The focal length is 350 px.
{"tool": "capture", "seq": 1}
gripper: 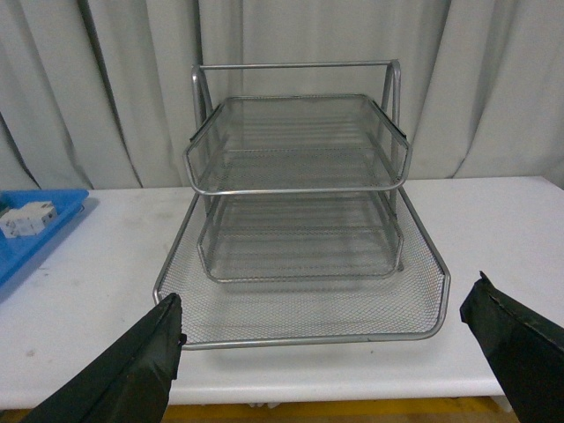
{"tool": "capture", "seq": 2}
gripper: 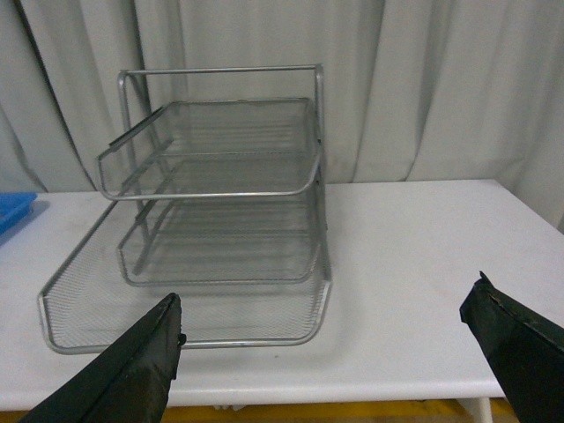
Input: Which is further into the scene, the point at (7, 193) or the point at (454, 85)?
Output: point at (7, 193)
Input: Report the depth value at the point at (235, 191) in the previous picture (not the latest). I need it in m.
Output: 0.375
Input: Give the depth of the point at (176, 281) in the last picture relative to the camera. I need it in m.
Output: 0.495
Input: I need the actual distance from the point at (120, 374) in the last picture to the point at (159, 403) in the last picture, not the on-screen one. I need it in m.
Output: 0.022
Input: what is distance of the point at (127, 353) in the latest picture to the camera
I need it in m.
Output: 0.074
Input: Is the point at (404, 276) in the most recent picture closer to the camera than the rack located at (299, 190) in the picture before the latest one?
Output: No.
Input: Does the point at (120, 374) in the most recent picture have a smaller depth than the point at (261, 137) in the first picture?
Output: Yes.
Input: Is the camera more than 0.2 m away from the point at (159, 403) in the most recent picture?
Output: No.
